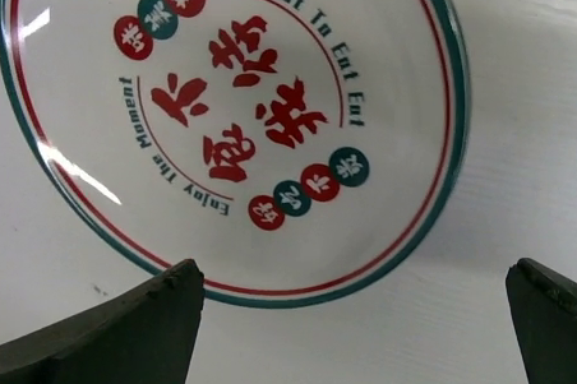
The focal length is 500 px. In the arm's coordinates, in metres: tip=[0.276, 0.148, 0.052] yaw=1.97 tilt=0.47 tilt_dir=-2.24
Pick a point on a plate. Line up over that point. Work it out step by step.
Plate: at (232, 56)
Spot straight below the gripper: (381, 205)
Gap right in the image ≈ -0.054 m
Gap up in the image ≈ 0.052 m
Image right, in the arm's axes = (cos(yaw), sin(yaw)) = (cos(1.97), sin(1.97)) = (-0.389, 0.921)
Image up, in the arm's axes = (-sin(yaw), cos(yaw)) = (-0.921, -0.389)
Move = gap right × image right + gap up × image up = -0.054 × (-0.389, 0.921) + 0.052 × (-0.921, -0.389) = (-0.027, -0.070) m
Goal = tip + move = (0.276, 0.148) + (-0.027, -0.070) = (0.249, 0.078) m
Length of the move = √((-0.027)² + (-0.070)²) = 0.075 m
Lined up before the move (within 0.02 m)? 0.075 ≥ 0.02, so no
